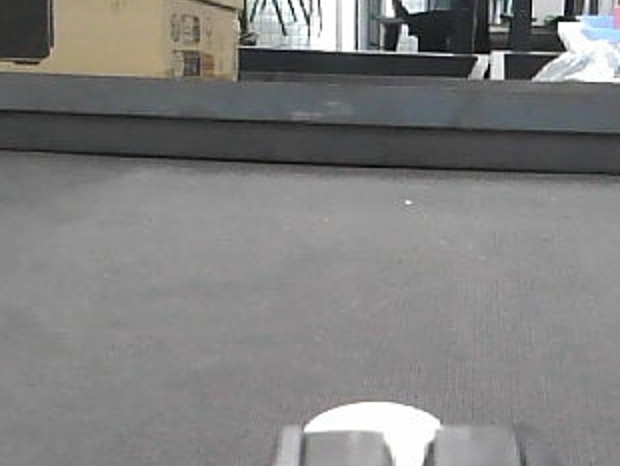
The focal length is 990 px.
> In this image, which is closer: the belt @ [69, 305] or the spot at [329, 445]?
Of the belt @ [69, 305] and the spot at [329, 445], the camera is closer to the spot at [329, 445].
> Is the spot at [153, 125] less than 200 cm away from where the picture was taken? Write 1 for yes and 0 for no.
1
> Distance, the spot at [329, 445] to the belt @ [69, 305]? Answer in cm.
From the spot at [329, 445] to the belt @ [69, 305] it is 53.9 cm.
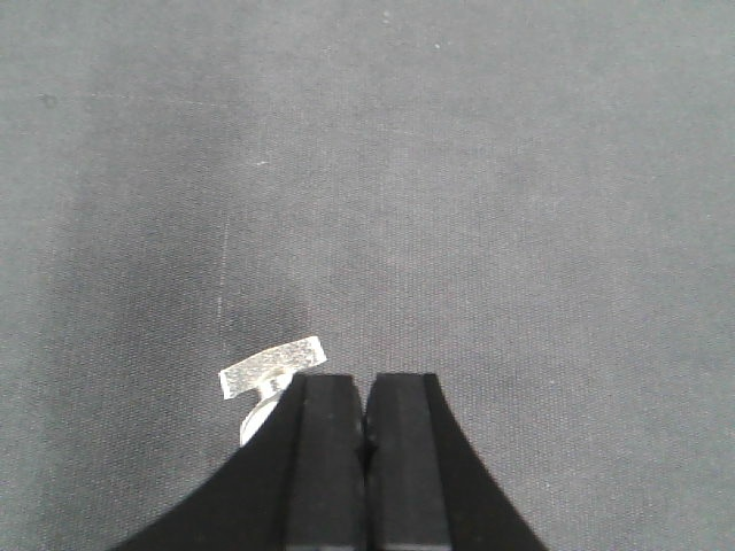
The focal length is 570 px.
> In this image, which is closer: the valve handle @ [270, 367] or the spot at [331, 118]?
Of the valve handle @ [270, 367] and the spot at [331, 118], the camera is closer to the valve handle @ [270, 367].
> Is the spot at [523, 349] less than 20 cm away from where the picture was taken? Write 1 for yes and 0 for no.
0
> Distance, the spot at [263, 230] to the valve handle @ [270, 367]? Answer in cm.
From the spot at [263, 230] to the valve handle @ [270, 367] it is 9.2 cm.
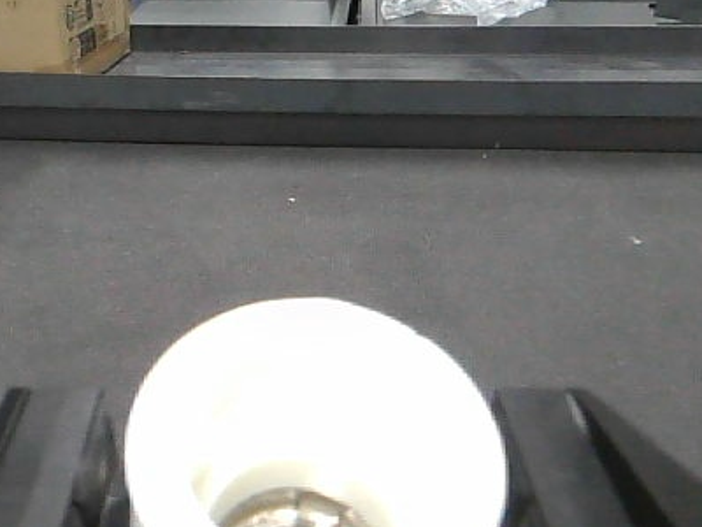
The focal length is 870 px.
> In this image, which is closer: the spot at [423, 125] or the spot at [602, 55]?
Of the spot at [423, 125] and the spot at [602, 55], the camera is closer to the spot at [423, 125].
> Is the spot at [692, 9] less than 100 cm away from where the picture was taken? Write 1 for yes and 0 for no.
0
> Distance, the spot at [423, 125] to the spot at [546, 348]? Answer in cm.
From the spot at [423, 125] to the spot at [546, 348] it is 32.2 cm.
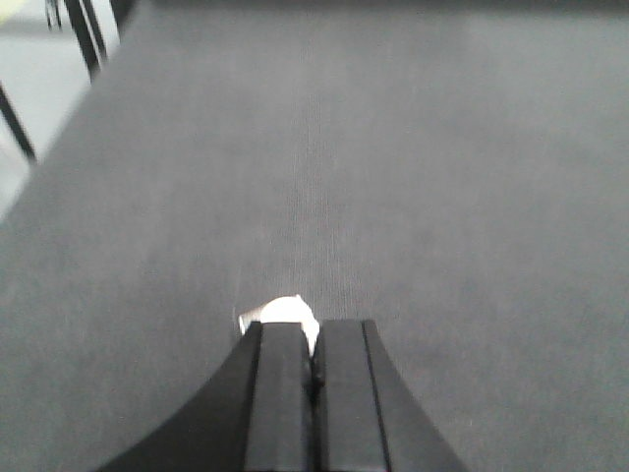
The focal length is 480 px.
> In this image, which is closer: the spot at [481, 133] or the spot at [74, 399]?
Of the spot at [481, 133] and the spot at [74, 399], the camera is closer to the spot at [74, 399].
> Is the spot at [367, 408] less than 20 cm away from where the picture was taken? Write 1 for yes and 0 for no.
1
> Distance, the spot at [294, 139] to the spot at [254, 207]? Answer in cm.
From the spot at [294, 139] to the spot at [254, 207] it is 11.6 cm.
